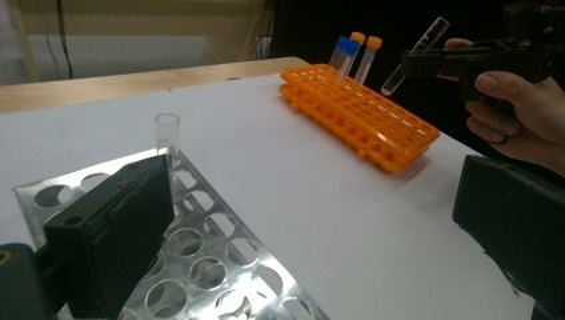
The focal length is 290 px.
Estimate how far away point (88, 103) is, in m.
0.363
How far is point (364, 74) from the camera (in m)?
0.476
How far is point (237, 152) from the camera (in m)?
0.360
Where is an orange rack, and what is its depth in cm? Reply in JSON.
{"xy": [389, 135], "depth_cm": 39.0}
